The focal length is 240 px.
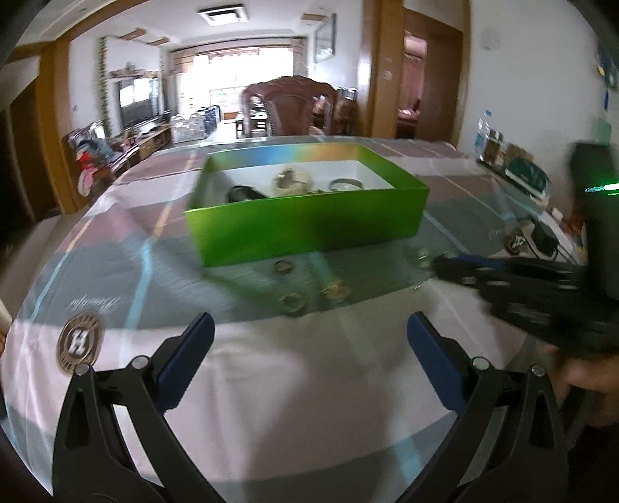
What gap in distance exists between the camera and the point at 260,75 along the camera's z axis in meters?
4.45

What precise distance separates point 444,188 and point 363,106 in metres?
2.12

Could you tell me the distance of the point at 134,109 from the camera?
9.526 ft

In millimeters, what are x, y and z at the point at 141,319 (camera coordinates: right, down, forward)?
(-163, 72, 180)

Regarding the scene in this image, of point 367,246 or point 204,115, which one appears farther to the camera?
point 204,115

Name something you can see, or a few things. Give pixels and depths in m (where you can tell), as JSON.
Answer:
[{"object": "green box", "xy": [310, 228], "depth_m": 0.246}, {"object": "round logo", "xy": [79, 343]}, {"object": "wooden chair", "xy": [294, 105], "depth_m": 0.954}, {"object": "patterned tablecloth", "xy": [271, 387], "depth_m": 0.148}]

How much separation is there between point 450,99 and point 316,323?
3411 millimetres

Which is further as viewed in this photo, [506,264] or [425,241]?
[425,241]

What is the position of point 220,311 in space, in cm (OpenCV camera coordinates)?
(-8.1, 5.9, 19.9)

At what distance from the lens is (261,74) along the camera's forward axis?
444.8 cm

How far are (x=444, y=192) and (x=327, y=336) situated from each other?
42.1 centimetres

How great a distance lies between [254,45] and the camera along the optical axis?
12.915 ft

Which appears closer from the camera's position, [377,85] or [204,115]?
[377,85]

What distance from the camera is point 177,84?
3.96m

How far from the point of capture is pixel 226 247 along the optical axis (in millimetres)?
231

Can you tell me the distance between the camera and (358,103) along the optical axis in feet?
7.27

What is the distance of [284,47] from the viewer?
4145 mm

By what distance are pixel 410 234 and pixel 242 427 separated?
0.29 metres
